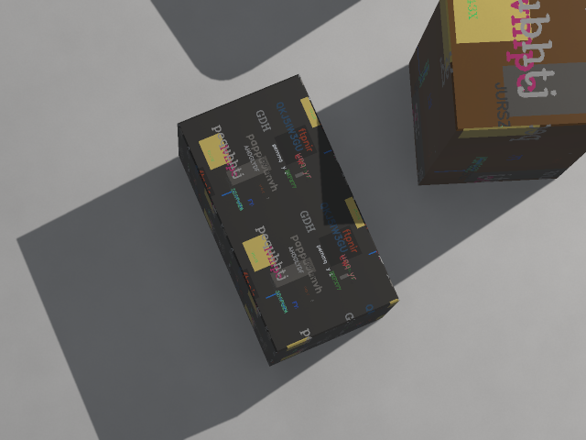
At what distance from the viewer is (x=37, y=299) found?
870 millimetres

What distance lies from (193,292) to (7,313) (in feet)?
0.321

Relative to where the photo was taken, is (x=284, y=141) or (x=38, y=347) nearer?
(x=284, y=141)

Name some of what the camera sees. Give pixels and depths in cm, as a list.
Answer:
- box [285, 219]: 80.6 cm

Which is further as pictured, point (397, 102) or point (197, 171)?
point (397, 102)

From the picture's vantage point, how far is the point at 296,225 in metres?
0.806

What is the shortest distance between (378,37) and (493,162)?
110mm

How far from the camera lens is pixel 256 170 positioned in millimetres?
810

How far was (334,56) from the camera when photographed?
902 millimetres

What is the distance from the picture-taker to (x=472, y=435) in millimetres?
871

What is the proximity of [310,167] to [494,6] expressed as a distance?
4.70 inches

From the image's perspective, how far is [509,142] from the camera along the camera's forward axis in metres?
0.796

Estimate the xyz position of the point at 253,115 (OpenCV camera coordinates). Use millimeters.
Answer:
(-20, -51, 814)

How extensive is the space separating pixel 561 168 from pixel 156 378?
239mm

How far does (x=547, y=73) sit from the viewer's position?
769 millimetres

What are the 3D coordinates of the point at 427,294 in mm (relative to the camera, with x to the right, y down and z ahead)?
(72, 40, 883)

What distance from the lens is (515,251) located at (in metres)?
0.889
